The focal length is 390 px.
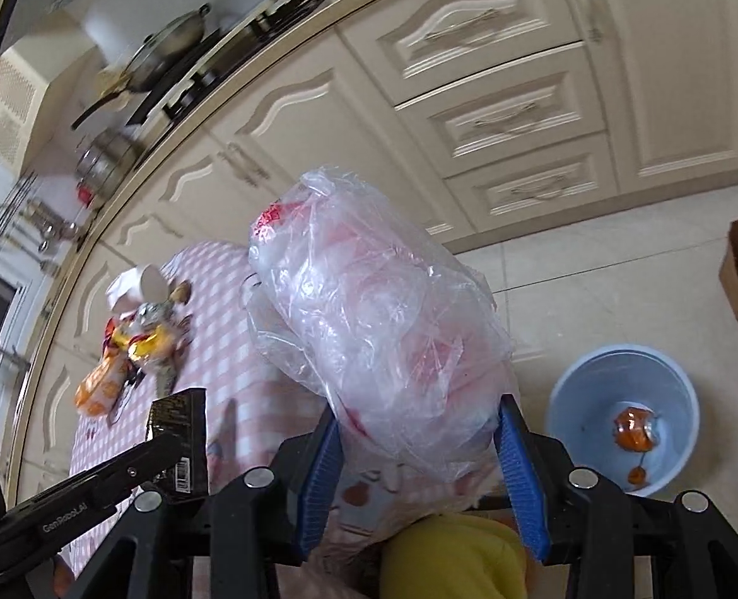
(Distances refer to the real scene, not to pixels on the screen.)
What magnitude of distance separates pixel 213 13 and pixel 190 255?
110.3cm

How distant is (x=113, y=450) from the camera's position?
1.207 ft

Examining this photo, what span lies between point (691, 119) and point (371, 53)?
70.8 cm

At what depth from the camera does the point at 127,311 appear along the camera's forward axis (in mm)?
432

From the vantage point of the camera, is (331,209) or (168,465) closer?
(331,209)

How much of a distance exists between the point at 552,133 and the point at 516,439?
2.681 ft

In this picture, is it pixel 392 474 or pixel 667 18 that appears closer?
pixel 392 474

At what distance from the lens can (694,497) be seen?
0.174 ft

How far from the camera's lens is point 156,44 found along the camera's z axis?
32.81 inches

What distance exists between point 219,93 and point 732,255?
3.613ft

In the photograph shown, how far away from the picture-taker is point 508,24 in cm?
53.3

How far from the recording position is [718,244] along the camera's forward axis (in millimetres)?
668

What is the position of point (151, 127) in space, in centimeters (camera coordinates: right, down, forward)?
(-99.7, -75.5, 142.1)

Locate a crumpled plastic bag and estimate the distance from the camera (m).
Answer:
(376, 323), 0.106 m

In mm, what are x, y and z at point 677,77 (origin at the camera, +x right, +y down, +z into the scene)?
(598, -464, 502)

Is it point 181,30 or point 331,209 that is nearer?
point 331,209

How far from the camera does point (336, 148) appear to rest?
2.781 ft

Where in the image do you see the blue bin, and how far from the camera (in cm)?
[622, 424], 62.2 cm

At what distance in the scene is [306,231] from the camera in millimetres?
121
